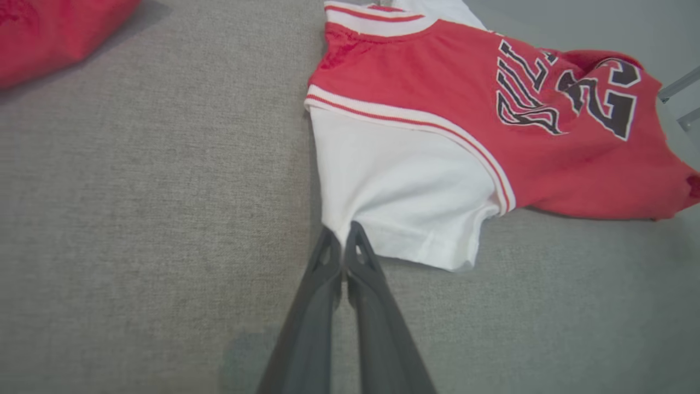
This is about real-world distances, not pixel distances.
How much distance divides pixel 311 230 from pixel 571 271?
0.200 m

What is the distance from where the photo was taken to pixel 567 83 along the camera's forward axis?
247 millimetres

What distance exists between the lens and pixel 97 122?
0.451 feet

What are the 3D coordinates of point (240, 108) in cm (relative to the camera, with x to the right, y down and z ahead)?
(-6.8, -6.1, 16.5)

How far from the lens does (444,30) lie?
0.209 m

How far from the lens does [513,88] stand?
0.722ft

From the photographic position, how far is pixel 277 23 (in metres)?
0.205

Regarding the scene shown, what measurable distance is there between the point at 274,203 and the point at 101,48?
143mm

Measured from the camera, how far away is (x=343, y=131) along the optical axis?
0.163 m

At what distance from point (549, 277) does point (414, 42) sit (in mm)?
202

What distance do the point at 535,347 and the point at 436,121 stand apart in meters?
0.162

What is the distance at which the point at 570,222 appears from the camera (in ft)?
0.720

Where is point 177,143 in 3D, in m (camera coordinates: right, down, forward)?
(-0.095, -0.035, 0.146)

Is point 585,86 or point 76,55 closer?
point 76,55

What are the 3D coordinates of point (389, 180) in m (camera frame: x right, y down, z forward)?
(0.021, -0.014, 0.144)

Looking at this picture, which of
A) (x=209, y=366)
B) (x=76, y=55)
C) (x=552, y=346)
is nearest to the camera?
(x=209, y=366)

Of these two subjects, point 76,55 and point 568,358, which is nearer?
point 76,55

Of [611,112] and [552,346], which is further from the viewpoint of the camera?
[611,112]

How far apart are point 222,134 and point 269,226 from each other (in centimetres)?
6.2

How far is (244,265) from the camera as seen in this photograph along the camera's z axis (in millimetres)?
136

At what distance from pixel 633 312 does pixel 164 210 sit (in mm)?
345

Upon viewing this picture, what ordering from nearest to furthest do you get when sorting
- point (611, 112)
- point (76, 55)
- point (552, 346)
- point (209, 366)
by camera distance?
point (209, 366) → point (76, 55) → point (552, 346) → point (611, 112)

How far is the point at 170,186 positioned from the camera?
5.41 inches
